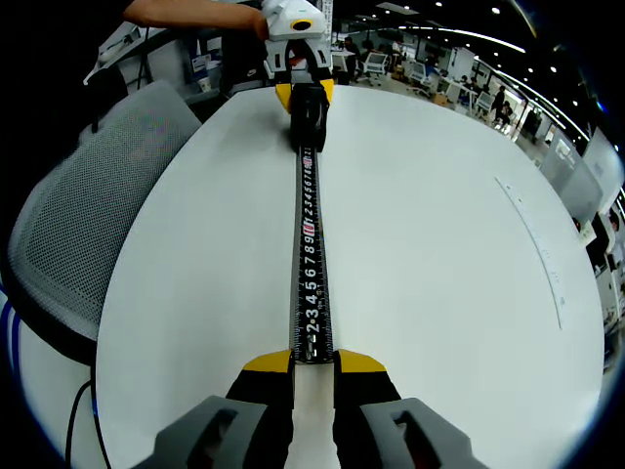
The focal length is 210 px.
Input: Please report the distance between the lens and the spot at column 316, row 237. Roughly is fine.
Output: Roughly 17 cm.
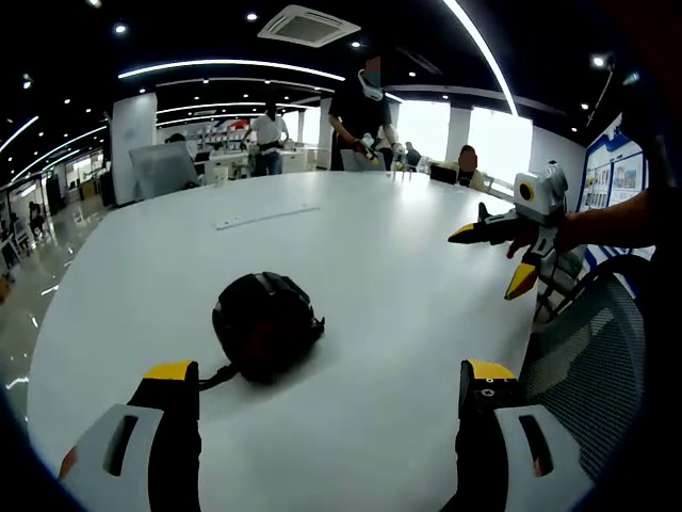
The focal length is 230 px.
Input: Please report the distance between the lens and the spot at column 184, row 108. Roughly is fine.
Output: Roughly 399 cm.
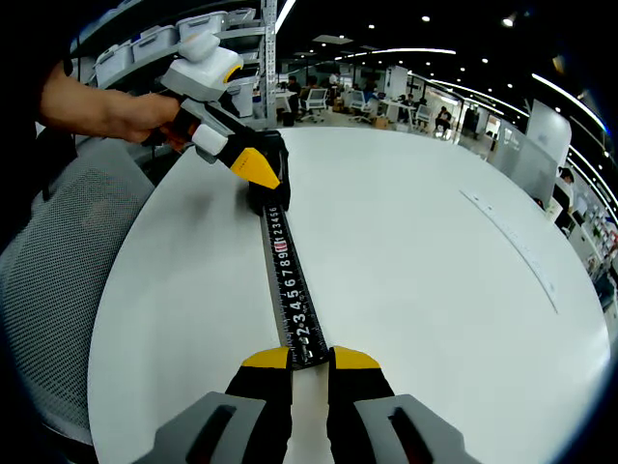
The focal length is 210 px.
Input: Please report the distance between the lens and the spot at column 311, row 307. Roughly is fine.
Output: Roughly 13 cm.
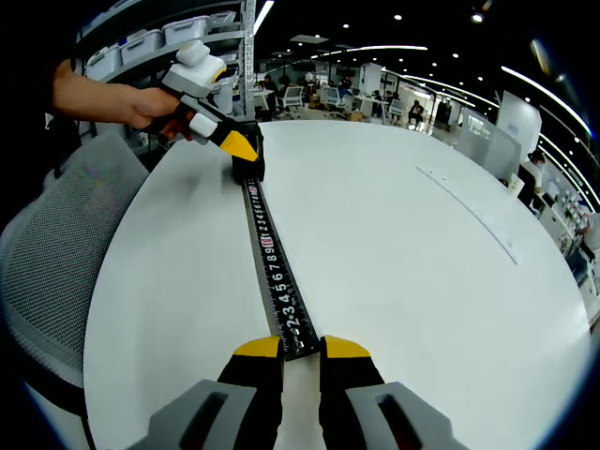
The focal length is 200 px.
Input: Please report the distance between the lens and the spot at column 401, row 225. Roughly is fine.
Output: Roughly 21 cm.
